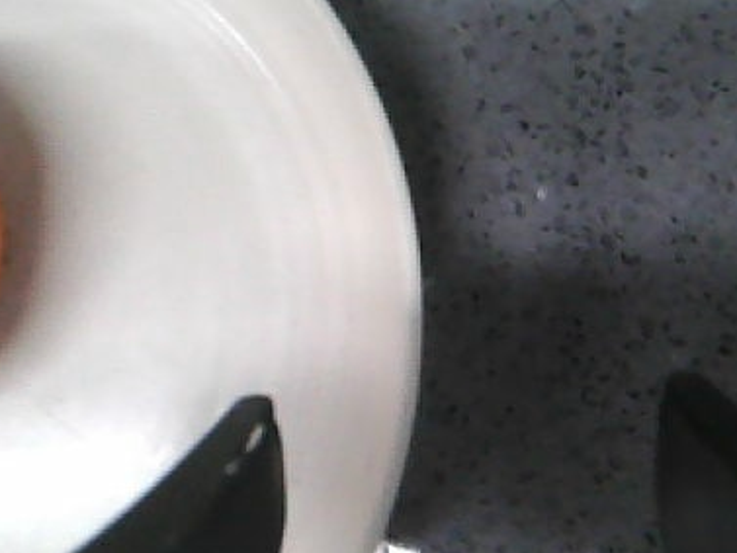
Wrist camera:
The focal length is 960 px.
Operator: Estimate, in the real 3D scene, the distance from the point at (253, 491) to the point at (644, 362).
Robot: 112 millimeters
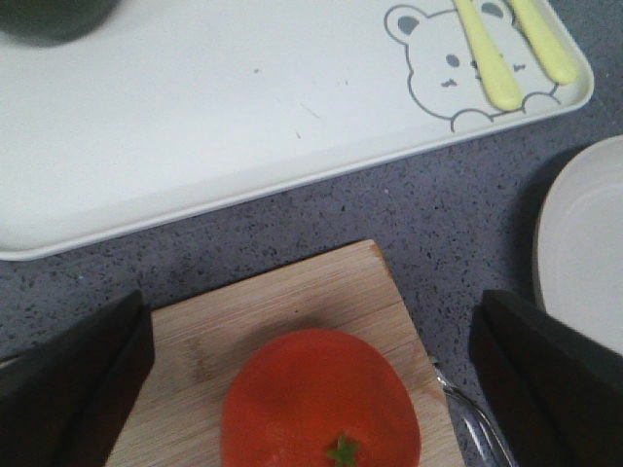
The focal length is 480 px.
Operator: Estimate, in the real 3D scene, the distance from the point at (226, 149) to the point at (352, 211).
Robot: 76 millimeters
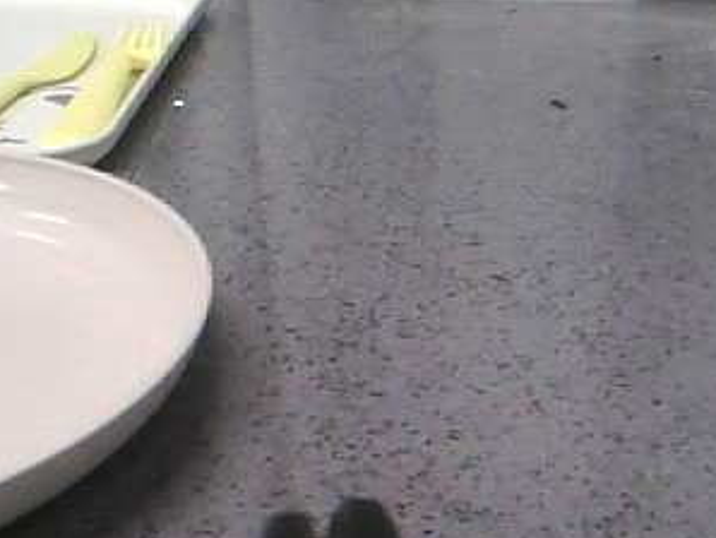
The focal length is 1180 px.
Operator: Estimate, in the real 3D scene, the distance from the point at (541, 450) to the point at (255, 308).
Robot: 97 millimeters
